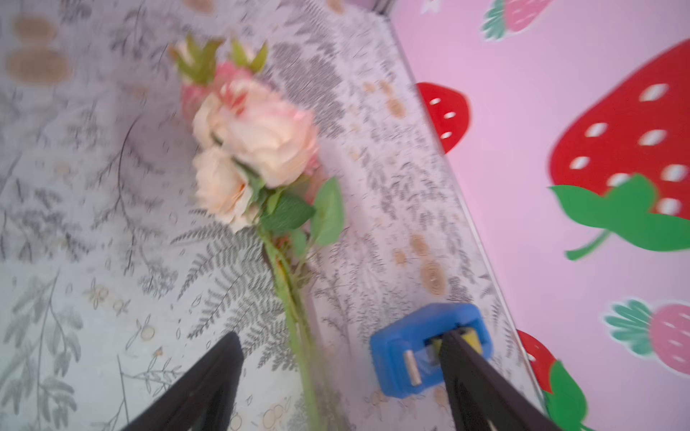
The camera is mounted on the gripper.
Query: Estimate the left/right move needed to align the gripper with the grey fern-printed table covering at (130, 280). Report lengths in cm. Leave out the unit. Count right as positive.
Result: -16.1
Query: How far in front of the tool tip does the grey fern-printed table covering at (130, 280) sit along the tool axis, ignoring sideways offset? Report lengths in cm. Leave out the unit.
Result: 7.7
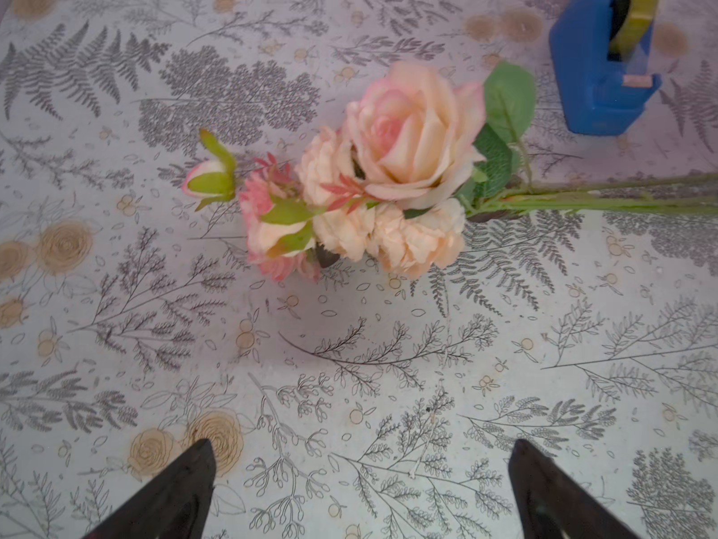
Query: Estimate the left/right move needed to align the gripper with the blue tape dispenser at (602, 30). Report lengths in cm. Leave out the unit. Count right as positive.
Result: +18.4
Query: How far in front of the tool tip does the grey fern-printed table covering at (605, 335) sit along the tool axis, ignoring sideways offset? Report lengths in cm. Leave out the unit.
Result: 11.5
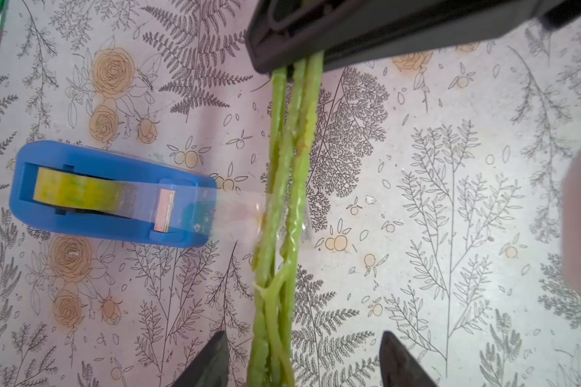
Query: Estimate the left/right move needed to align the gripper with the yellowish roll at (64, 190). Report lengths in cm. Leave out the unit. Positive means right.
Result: -13.8
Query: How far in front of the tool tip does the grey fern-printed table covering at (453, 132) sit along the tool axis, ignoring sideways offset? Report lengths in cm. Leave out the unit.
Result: 10.9
